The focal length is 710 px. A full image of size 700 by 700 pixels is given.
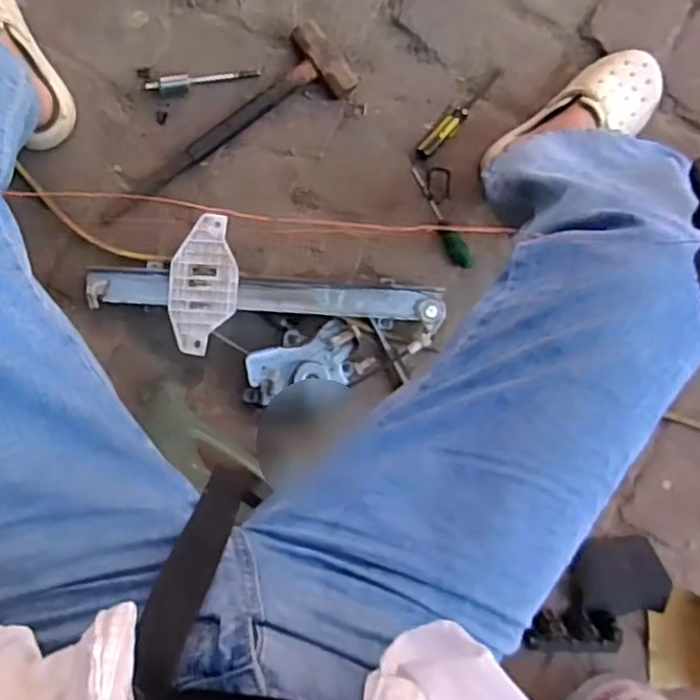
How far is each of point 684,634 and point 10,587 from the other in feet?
3.074

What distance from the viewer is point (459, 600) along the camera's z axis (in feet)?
1.658

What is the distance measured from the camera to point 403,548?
1.687 ft

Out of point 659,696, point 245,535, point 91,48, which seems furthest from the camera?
point 659,696

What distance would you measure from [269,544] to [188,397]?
43.5cm

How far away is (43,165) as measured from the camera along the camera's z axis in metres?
0.850

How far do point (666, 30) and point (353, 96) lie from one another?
0.443m

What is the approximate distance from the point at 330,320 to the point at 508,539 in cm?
45.9

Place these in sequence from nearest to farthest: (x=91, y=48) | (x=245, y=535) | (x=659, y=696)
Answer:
(x=245, y=535)
(x=91, y=48)
(x=659, y=696)

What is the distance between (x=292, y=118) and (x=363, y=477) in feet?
1.793

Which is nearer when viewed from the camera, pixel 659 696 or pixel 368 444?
pixel 368 444

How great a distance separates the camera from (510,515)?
20.28 inches

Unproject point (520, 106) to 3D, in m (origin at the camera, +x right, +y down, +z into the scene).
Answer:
(0.222, -0.329, 0.989)

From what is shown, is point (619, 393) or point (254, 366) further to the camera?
point (254, 366)

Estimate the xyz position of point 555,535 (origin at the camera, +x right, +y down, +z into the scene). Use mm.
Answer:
(137, 127, 527)

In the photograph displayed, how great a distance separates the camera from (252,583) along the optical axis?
18.14 inches

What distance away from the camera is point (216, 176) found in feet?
2.968

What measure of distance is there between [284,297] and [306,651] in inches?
21.05

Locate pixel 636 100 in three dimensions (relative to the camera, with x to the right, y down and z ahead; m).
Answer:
(0.354, -0.317, 0.950)

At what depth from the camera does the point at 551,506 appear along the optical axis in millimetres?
520

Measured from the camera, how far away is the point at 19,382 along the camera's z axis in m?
0.444

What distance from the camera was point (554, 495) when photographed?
1.707ft
